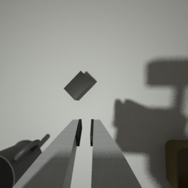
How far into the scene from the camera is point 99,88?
0.275 m

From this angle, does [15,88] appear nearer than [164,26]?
No

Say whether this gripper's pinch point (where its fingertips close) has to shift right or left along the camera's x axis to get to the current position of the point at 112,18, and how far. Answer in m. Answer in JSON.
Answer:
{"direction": "right", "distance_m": 0.049}

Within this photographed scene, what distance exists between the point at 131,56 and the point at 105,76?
7.2 centimetres

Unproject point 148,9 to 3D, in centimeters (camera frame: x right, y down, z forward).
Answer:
(11.9, -18.7, 27.1)

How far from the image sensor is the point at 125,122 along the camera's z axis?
0.849 feet

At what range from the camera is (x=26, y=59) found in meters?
0.314

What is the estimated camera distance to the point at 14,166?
21.2 cm

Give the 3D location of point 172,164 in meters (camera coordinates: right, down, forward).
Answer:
(0.134, 0.119, 0.209)

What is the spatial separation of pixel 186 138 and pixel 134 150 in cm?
10.1

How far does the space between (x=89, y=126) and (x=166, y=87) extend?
179mm

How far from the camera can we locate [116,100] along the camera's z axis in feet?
0.873

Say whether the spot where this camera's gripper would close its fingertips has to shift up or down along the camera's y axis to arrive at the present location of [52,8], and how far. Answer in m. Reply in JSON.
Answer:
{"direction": "up", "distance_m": 0.247}

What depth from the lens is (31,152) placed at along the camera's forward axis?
26.0cm

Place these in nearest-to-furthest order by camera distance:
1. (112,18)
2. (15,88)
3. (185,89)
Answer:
(185,89)
(112,18)
(15,88)

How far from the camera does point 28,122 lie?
0.975ft

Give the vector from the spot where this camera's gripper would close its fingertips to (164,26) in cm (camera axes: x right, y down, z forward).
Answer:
(15.7, -17.2, 14.5)

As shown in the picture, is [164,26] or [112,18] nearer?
[164,26]

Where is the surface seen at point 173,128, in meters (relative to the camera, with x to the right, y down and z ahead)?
(0.157, 0.068, 0.242)

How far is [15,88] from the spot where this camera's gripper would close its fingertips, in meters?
0.276

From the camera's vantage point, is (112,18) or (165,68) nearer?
(165,68)

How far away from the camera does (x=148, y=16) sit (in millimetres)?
270

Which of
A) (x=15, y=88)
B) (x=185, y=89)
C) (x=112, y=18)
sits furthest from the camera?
(x=15, y=88)

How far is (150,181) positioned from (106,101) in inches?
7.00

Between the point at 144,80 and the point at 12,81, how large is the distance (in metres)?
0.320

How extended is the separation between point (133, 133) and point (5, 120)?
31.0 cm

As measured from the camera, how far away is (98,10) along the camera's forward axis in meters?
0.292
